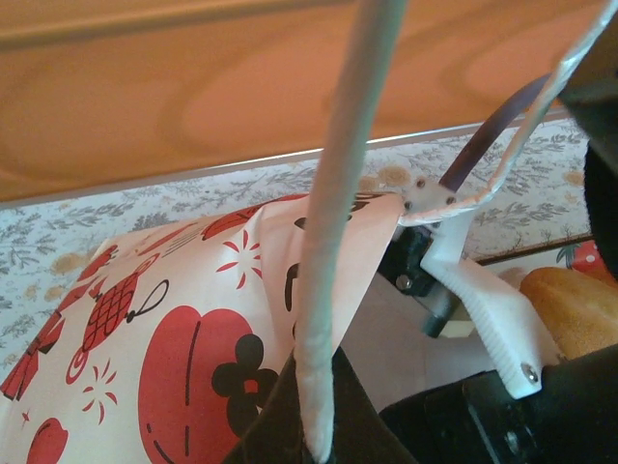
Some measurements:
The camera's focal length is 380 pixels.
- How far back from the lens is the wooden wall seen at [194, 97]?
(A) 18.5 inches
(B) 28.4 inches
- A
- In this picture, how far from the camera is the spot at pixel [57, 292]?
(A) 22.8 inches
(B) 15.3 inches
- B
- Between the paper bag seen at [175, 338] and the spot at pixel [307, 342], which is nearer the lens?
(A) the spot at pixel [307, 342]
(B) the paper bag seen at [175, 338]
- A
- How far from the camera would you say the spot at pixel [424, 302] is?
(A) 5.6 inches
(B) 8.2 inches
- A
- What's the distance from my viewpoint to the spot at pixel [242, 187]?
(A) 19.0 inches
(B) 41.2 inches
- A
- closer one? the spot at pixel [407, 409] / the spot at pixel [73, 117]
(A) the spot at pixel [73, 117]
(B) the spot at pixel [407, 409]
- B
- Between the paper bag seen at [175, 338] and the wooden wall seen at [194, 97], what's the distance?
(A) 7.6 inches
(B) 15.9 inches
- B
